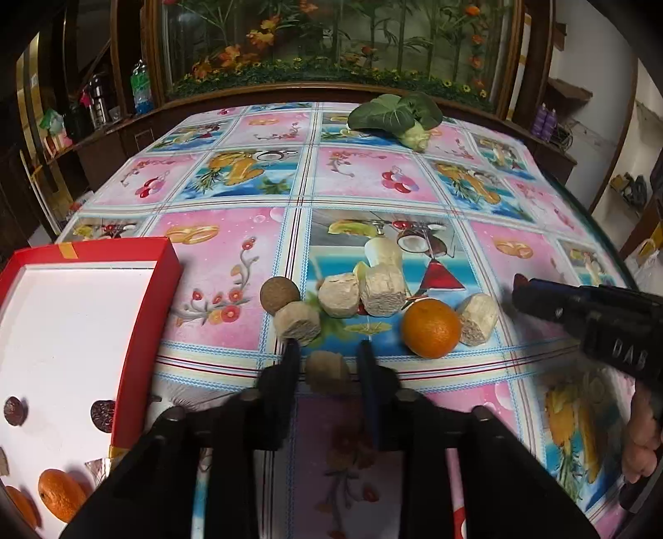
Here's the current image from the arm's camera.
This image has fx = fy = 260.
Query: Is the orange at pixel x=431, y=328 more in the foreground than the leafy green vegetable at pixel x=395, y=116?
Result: Yep.
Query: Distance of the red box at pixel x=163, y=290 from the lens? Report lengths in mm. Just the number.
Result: 129
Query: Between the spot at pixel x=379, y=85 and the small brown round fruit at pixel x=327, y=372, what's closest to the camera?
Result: small brown round fruit at pixel x=327, y=372
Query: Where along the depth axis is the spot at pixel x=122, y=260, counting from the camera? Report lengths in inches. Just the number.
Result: 5.6
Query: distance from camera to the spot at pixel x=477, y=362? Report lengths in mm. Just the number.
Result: 124
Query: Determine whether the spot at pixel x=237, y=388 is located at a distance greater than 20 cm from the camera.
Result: Nope.
